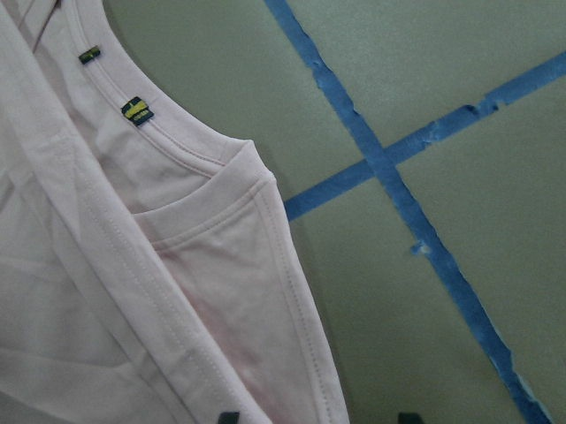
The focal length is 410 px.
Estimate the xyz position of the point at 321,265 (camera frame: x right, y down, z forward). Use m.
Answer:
(0.017, 0.025, 0.184)

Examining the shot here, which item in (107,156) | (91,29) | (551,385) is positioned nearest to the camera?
(551,385)

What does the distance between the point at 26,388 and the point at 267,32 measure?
0.212 m

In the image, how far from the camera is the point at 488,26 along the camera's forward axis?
19.9 cm

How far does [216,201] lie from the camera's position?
196 millimetres

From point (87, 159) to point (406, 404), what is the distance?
18.9 cm

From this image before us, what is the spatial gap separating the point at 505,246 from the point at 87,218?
195 mm

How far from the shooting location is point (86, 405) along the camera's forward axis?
18.4cm

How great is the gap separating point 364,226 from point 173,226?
91 millimetres

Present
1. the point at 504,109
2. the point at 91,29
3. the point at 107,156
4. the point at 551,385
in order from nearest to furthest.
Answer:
the point at 551,385 → the point at 504,109 → the point at 107,156 → the point at 91,29

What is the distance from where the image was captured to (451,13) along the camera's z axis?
20.3 centimetres

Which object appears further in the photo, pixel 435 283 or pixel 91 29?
pixel 91 29

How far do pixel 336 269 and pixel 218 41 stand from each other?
138 mm

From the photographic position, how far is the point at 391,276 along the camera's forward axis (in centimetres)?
17.8

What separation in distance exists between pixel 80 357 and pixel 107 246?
5.3cm

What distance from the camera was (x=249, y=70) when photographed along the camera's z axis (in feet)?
0.701

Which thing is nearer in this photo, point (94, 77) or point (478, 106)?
point (478, 106)

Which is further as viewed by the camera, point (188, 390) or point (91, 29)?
point (91, 29)

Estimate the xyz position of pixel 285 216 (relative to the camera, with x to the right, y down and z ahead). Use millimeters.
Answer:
(0, 3, 188)

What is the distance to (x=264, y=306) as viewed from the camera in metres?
0.182

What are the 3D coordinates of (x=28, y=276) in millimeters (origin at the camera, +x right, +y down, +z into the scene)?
(-127, 33, 203)

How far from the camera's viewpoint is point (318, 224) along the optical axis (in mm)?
189

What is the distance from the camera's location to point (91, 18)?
0.237m
